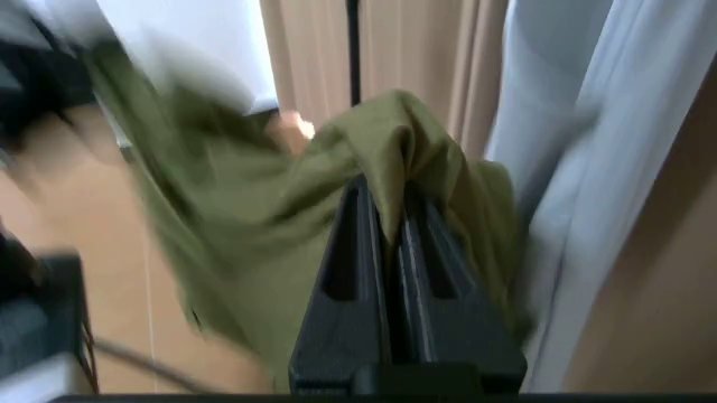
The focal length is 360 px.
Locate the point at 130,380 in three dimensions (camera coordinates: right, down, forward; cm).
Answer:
(-56.5, 44.3, 89.3)

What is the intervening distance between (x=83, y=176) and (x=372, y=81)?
4.960 ft

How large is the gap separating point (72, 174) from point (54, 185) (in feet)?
0.28

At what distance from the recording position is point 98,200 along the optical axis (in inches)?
58.98

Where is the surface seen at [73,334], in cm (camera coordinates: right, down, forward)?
(-35.1, 16.3, 44.3)

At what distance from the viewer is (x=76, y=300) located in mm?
485

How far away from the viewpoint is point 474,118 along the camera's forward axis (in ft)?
2.01

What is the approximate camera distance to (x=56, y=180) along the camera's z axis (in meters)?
1.63

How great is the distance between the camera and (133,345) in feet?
3.20

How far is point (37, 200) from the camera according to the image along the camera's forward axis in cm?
152.5

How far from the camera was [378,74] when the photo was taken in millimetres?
867

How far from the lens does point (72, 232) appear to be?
1.35 m

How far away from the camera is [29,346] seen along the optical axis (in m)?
0.42

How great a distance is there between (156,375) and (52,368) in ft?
1.90

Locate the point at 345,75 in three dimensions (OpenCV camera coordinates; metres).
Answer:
(-0.032, -0.337, 0.965)

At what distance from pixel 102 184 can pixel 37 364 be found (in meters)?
1.43

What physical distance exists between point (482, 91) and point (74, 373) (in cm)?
66.4
